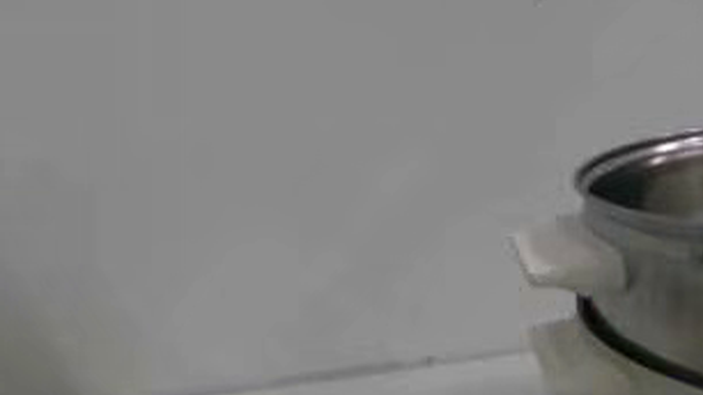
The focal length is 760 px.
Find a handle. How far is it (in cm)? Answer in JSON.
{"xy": [570, 262], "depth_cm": 35.7}
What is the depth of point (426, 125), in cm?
66.3
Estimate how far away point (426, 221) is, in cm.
68.7
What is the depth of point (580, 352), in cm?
38.3
